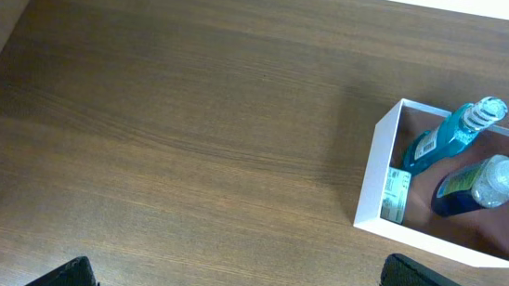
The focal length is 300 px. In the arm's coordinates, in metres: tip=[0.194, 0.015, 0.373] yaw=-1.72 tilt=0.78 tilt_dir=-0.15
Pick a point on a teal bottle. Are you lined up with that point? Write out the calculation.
Teal bottle: pixel (444, 141)
Going straight down, the gripper lands at: (241, 267)
Error right in the image ≈ 0.272 m
Error up in the image ≈ 0.163 m
Image right, in the arm's axes = (cos(yaw), sin(yaw)) = (cos(-1.72), sin(-1.72)) = (-0.149, -0.989)
Image up, in the arm's axes = (-sin(yaw), cos(yaw)) = (0.989, -0.149)
Move = error right × image right + error up × image up = 0.272 × (-0.149, -0.989) + 0.163 × (0.989, -0.149) = (0.121, -0.293) m
New position = tip + move = (0.194, 0.015) + (0.121, -0.293) = (0.315, -0.278) m
Length of the move = √(0.121² + (-0.293)²) = 0.317 m
Lined up (within 0.02 m)? 0.317 ≥ 0.02, so no
